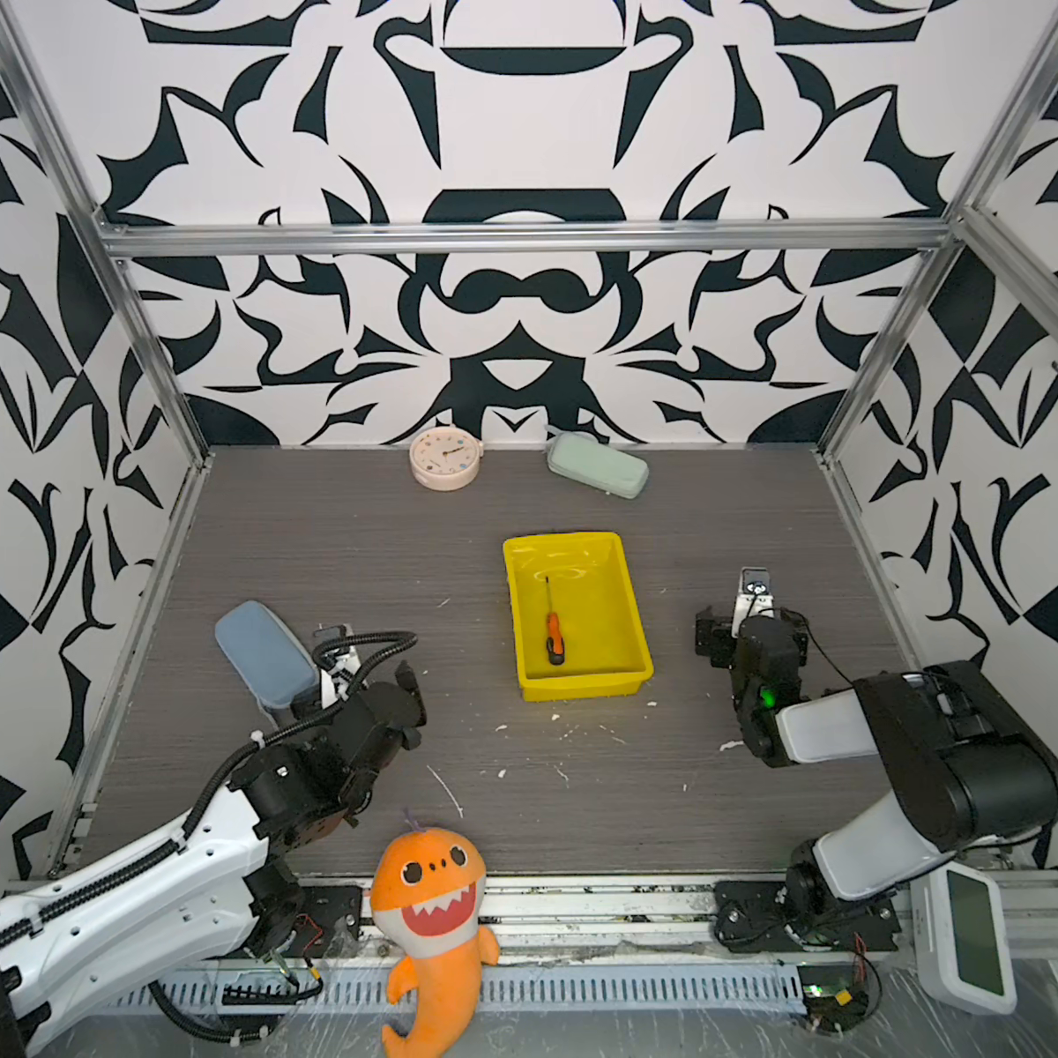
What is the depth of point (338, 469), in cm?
123.0
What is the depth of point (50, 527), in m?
0.879
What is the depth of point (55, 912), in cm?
44.5
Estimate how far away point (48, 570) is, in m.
0.875
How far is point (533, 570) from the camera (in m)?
1.064
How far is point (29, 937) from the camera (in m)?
0.439
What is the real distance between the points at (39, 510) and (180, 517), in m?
0.356
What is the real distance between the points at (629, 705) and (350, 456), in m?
0.663
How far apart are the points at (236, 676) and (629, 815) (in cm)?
55.6
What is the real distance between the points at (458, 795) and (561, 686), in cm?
18.9
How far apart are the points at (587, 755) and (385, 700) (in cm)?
37.7
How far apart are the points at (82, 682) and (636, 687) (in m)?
0.774
